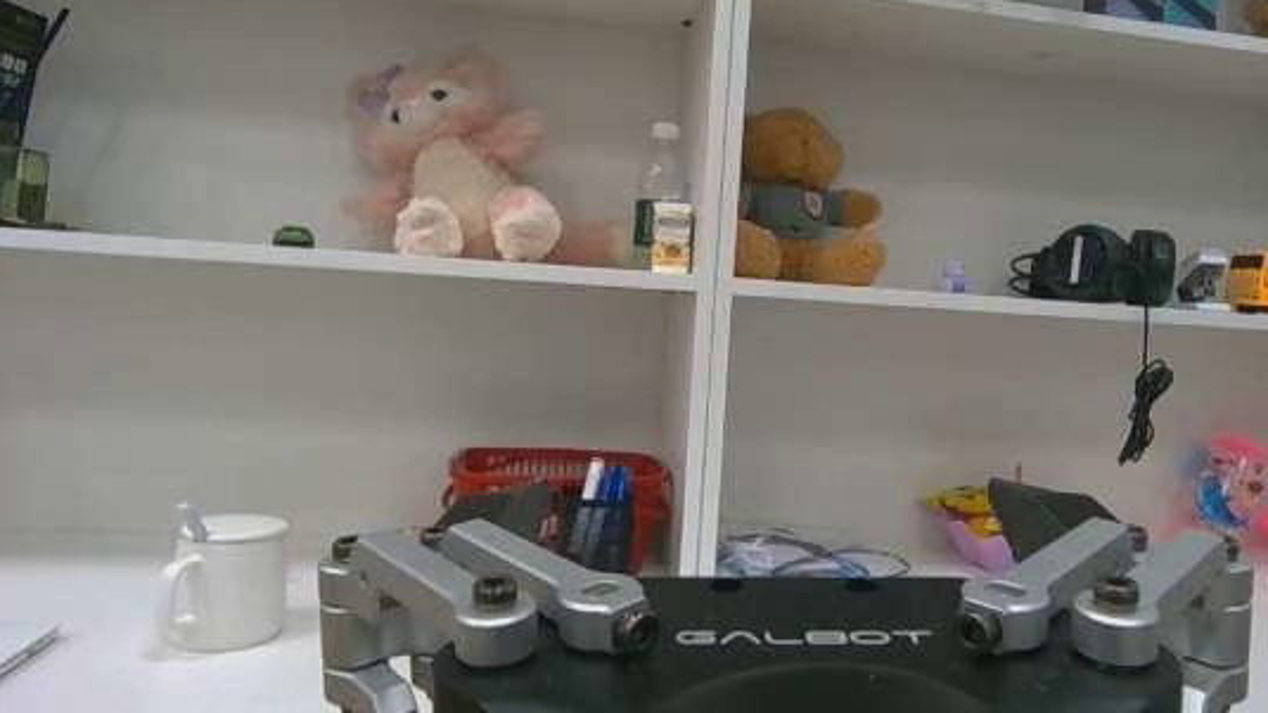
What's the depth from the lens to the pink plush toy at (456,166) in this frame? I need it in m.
The pink plush toy at (456,166) sits about 1.065 metres away.
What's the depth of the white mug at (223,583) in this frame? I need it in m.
The white mug at (223,583) sits about 0.766 metres away.
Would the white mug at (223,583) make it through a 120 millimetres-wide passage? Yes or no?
yes
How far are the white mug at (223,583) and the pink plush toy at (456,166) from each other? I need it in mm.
497 millimetres
